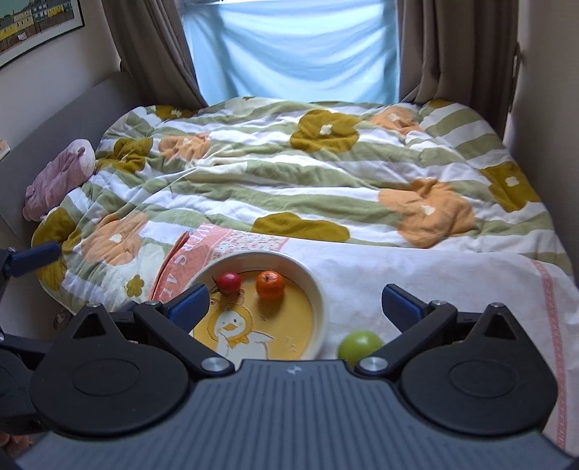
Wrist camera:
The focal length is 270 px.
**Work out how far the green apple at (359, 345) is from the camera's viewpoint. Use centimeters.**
26 cm.

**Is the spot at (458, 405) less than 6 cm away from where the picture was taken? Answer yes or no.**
Yes.

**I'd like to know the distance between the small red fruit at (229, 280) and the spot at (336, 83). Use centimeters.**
132 cm.

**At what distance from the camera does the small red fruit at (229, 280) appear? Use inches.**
14 in.

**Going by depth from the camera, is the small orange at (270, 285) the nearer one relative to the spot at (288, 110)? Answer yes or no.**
Yes.

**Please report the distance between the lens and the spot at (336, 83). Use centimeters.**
132 cm.

